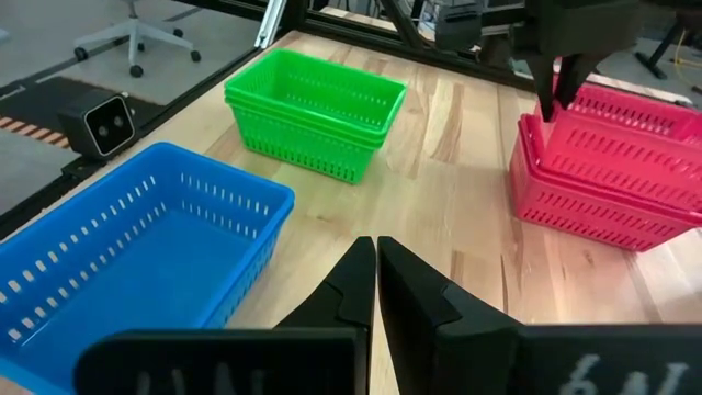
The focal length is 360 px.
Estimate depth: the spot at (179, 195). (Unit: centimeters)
Around 27.8 cm.

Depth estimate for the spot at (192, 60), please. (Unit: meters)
I'd estimate 2.226 m.

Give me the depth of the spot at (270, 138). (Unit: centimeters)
Somewhere near 34.4 cm.

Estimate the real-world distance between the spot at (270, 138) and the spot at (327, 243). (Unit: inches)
Close to 4.7 in.

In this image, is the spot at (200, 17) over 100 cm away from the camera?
Yes.

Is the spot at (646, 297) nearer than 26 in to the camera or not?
Yes.

